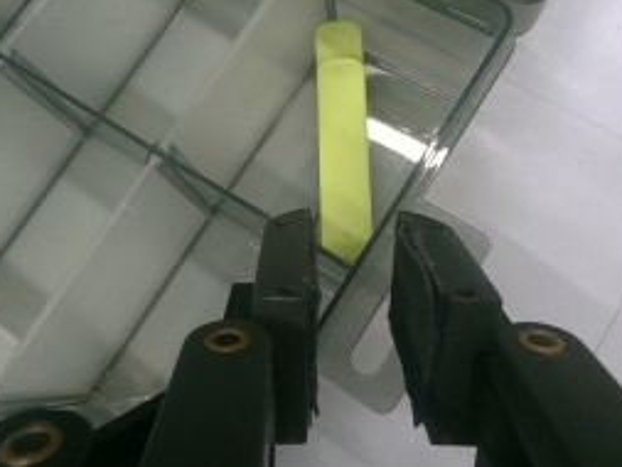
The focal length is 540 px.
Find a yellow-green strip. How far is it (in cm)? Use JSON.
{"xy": [345, 151], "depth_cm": 13.9}
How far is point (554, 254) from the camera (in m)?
0.140
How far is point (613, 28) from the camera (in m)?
0.151
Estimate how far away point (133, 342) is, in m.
0.146
